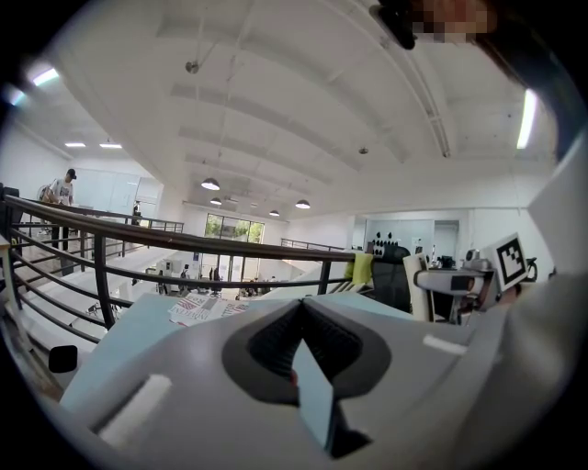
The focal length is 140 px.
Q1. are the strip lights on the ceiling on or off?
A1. on

Q2. Compute the depth of pixel 298,253 in camera coordinates. Answer in feet. Just the number.
A2. 3

Q3. Say the depth of pixel 214,219. Answer in feet. Just the number.
A3. 18

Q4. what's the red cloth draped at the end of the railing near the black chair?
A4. The cloth there is yellow-green, not red.

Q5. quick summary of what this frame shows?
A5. A fisheye view over a gripper at a light blue work surface, with a metal railing behind it and a large white-walled room beyond.

